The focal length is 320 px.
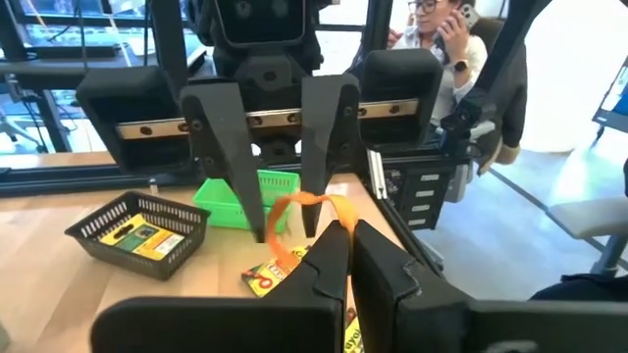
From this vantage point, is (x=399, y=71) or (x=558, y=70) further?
(x=558, y=70)

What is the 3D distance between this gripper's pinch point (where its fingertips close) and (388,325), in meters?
0.05

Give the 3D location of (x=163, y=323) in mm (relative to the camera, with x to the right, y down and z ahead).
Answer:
(-17, 16, 35)

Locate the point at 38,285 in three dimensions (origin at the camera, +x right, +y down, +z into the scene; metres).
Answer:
(-0.358, 0.137, 0.404)

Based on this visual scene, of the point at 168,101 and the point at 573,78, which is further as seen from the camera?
the point at 573,78

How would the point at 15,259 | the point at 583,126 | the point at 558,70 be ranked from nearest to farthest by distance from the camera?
the point at 15,259 → the point at 558,70 → the point at 583,126

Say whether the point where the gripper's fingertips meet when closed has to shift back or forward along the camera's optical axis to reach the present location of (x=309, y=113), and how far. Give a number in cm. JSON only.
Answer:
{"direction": "forward", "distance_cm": 4.4}

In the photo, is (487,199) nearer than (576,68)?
Yes

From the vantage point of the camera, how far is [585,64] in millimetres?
2739

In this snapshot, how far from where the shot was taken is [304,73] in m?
0.18

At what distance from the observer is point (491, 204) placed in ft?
7.06

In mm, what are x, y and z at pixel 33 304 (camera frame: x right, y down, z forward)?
(-343, 151, 382)

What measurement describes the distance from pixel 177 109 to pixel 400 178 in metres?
0.63

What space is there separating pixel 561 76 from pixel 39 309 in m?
3.60

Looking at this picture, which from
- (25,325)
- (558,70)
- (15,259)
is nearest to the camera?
(25,325)

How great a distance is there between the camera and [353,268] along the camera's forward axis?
0.09 m

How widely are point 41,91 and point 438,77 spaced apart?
107.2cm

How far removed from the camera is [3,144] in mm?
2447

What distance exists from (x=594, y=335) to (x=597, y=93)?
393.4cm

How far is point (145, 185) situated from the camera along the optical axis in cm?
61.0

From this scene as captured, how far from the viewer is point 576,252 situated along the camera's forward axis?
176.3cm

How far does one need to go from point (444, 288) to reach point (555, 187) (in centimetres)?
289.2

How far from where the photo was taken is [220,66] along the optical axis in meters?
0.18

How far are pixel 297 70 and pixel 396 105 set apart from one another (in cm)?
6.1

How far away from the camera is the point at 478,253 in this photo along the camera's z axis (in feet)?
5.63

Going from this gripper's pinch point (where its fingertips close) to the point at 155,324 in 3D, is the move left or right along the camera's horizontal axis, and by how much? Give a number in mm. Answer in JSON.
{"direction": "left", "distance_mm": 28}

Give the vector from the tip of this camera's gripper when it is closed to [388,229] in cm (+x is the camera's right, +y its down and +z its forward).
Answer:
(11.1, 6.7, 43.3)
